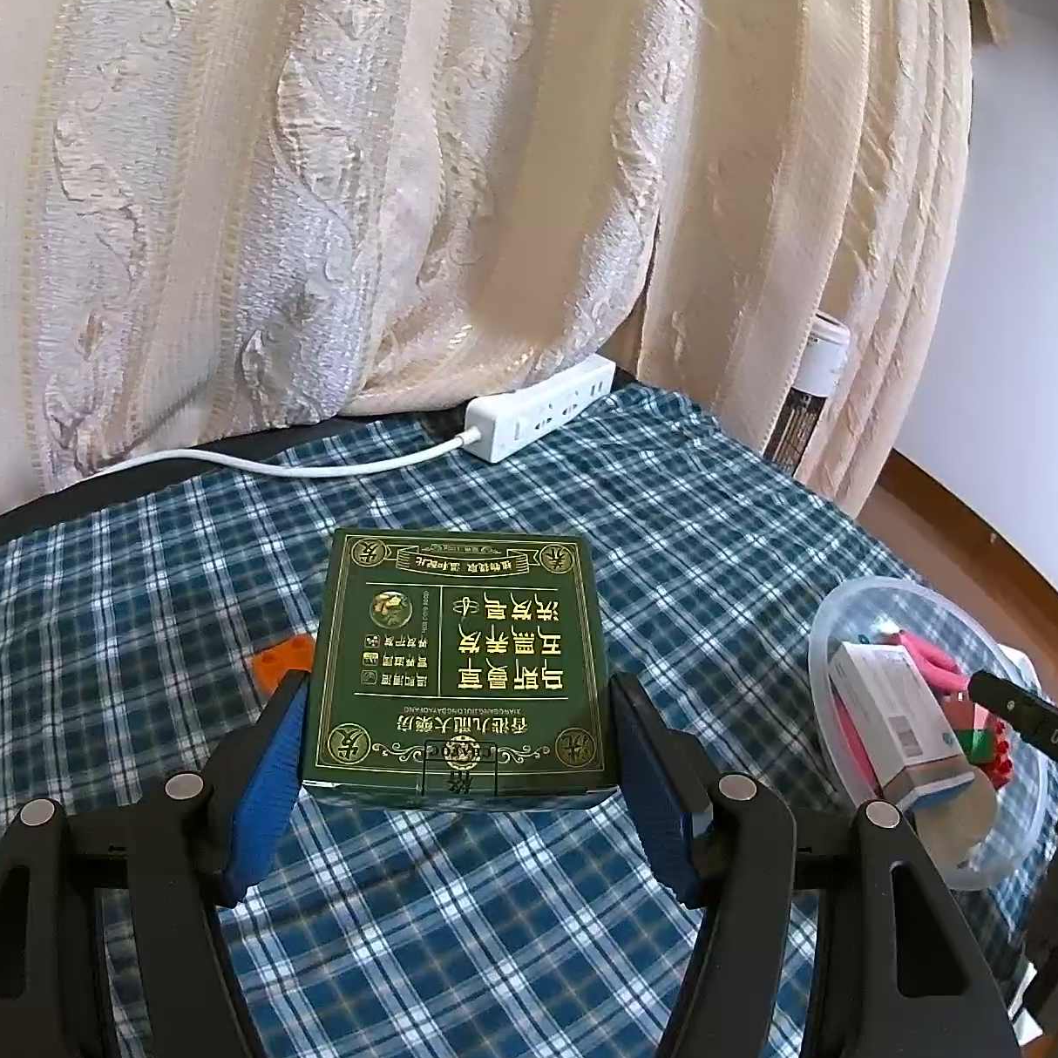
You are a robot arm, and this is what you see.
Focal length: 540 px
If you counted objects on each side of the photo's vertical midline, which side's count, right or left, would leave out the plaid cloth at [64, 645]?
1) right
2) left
1)
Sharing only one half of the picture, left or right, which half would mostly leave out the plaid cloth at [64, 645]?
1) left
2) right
2)
